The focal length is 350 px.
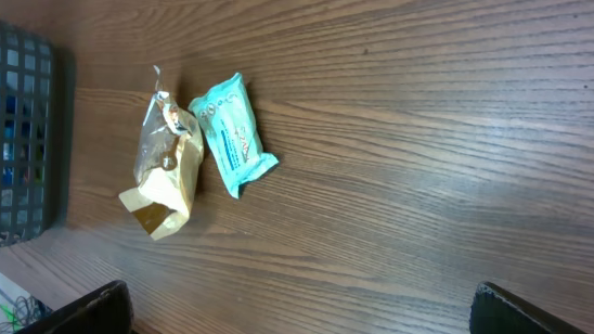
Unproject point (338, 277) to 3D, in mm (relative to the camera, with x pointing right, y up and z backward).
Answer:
(44, -115, -366)

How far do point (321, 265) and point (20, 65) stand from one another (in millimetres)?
553

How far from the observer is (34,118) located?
57.0 cm

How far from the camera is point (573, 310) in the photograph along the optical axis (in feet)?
0.87

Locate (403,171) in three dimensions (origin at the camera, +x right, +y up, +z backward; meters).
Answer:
(0.101, -0.005, -0.333)

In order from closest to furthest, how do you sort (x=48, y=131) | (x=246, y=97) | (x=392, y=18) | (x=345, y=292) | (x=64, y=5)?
1. (x=392, y=18)
2. (x=345, y=292)
3. (x=246, y=97)
4. (x=48, y=131)
5. (x=64, y=5)

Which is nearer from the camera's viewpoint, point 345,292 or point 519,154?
point 519,154

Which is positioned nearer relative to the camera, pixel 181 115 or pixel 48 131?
pixel 181 115

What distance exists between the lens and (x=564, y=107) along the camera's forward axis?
0.27 m

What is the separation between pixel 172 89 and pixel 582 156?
46.9cm

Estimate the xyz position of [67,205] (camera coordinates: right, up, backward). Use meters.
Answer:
(-0.422, -0.071, -0.645)

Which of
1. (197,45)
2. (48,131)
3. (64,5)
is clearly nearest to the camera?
(197,45)

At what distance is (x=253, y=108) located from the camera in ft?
1.39

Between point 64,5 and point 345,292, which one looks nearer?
point 345,292

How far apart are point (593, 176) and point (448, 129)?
0.11 m

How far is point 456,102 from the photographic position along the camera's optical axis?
31.0 cm

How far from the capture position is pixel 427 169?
0.32 meters

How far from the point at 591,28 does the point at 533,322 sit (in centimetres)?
29.3

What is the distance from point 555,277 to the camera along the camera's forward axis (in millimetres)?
271

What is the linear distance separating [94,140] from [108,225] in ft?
0.48

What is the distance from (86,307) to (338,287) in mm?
319

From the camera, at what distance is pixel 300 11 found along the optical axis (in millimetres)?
392

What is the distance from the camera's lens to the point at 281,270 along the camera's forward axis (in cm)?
40.4
